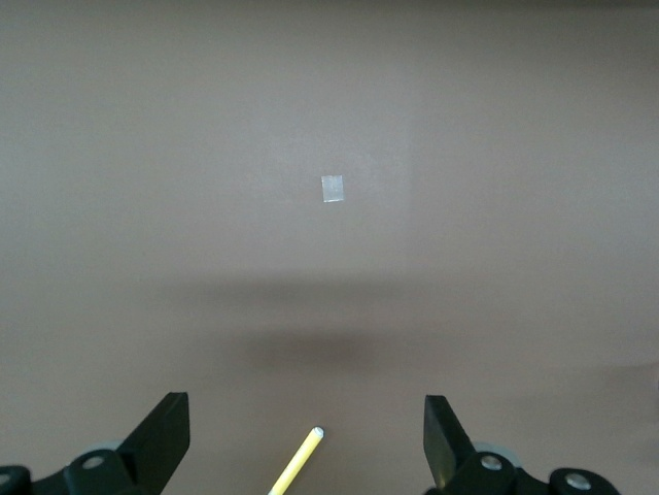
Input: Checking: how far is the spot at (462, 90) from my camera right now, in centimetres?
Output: 46.1
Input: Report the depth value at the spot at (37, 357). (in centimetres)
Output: 47.7
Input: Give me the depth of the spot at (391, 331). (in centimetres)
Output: 48.8
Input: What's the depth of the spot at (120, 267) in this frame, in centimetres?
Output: 46.9
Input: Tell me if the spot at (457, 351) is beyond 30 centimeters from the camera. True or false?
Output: true
